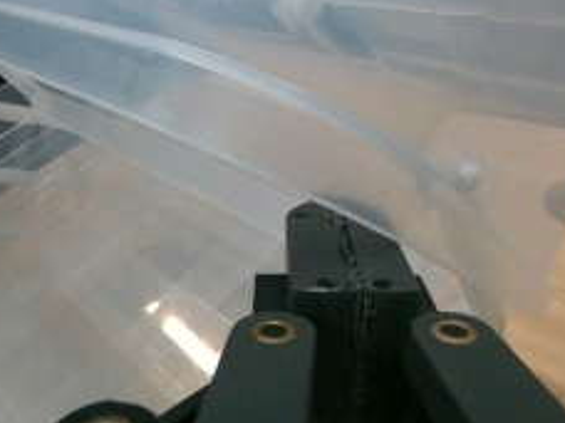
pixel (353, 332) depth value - 82 mm.
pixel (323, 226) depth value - 115 mm.
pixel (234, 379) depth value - 63 mm.
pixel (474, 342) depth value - 72 mm.
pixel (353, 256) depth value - 94 mm.
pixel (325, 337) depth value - 82 mm.
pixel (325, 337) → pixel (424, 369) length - 18 mm.
